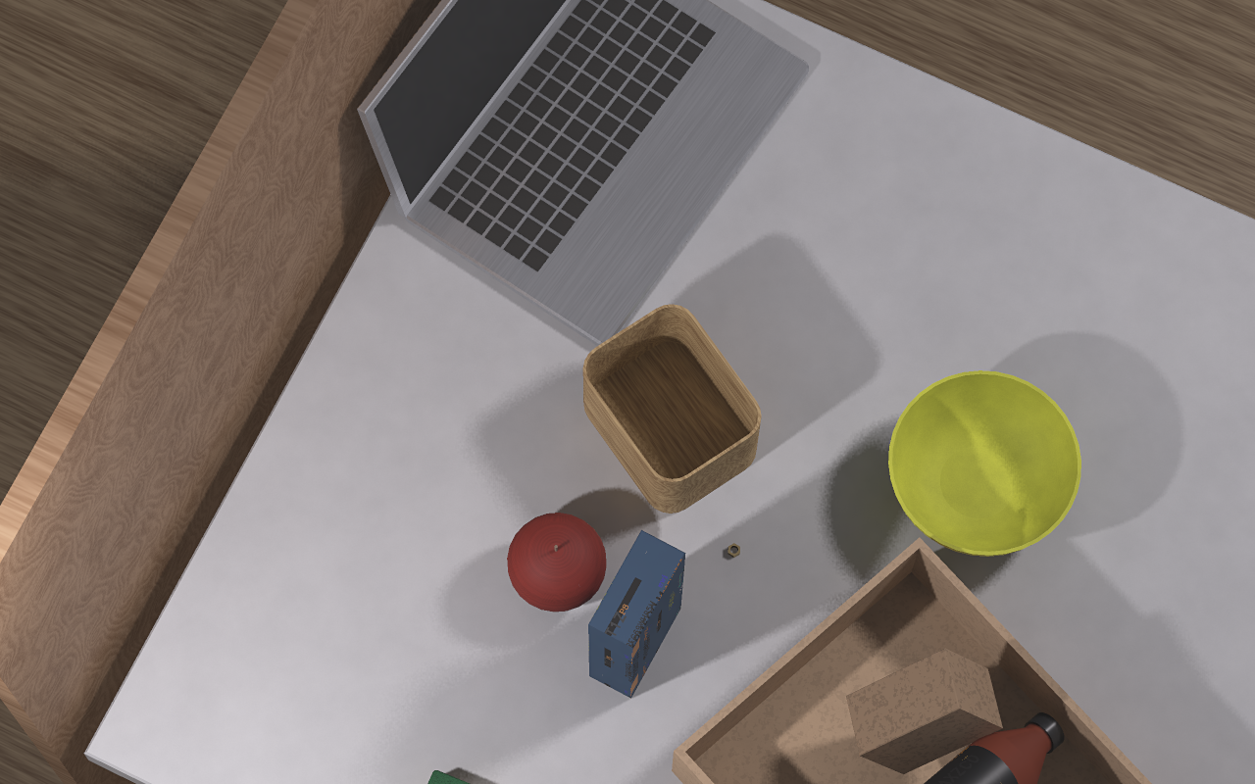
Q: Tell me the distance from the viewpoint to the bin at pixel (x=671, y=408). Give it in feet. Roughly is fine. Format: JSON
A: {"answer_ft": 9}
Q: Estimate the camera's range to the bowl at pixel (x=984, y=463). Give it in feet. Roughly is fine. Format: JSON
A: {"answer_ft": 9}
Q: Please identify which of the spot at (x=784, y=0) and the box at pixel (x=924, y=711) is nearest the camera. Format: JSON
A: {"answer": "box at pixel (x=924, y=711)"}
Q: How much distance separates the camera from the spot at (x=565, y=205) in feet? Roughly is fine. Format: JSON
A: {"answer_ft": 9}
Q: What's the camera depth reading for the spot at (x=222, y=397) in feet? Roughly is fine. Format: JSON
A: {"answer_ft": 9}
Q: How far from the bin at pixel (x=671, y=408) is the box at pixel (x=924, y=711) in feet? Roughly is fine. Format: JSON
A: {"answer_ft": 1}
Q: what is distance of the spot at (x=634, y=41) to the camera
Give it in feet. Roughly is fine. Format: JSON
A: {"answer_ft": 9}
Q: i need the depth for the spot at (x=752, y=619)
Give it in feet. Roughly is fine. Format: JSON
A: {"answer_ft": 9}
